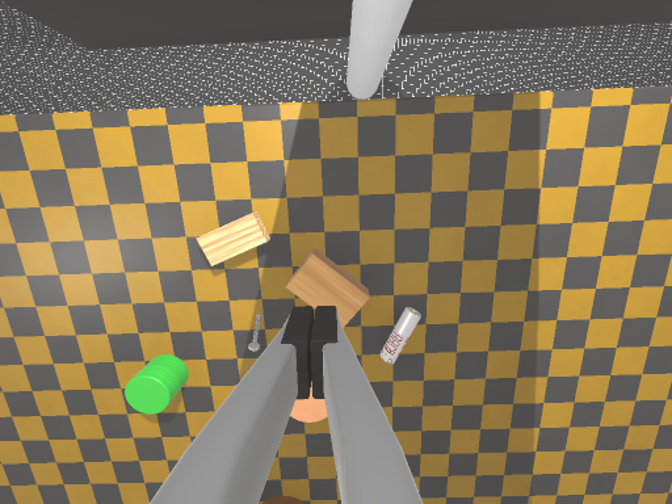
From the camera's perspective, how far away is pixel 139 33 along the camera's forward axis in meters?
0.699

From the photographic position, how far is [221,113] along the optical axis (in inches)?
8.20

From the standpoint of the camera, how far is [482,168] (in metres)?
0.216

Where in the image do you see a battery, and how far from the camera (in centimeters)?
(399, 335), 23.5 centimeters

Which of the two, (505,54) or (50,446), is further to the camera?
(505,54)

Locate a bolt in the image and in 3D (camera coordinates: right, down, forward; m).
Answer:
(255, 343), at (-0.071, 0.080, 0.246)

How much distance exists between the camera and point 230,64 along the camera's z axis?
0.773 m

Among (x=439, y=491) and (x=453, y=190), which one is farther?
(x=439, y=491)

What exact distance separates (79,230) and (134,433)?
0.204 meters

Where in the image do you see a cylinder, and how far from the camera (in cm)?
(156, 383), 22.7 cm

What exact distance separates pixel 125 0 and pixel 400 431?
0.909m

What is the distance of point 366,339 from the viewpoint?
0.822 feet

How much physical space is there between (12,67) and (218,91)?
0.574 m

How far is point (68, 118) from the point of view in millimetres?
210

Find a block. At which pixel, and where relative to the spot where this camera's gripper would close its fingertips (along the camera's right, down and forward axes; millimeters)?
(328,286), offset (5, -14, 70)

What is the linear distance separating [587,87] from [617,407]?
0.906 metres

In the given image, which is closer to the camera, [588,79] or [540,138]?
[540,138]

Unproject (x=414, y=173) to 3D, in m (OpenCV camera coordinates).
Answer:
(0.061, -0.061, 0.217)

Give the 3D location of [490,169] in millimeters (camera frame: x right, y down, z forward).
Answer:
(119, -63, 216)

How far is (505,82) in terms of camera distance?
777mm

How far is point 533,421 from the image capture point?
270mm
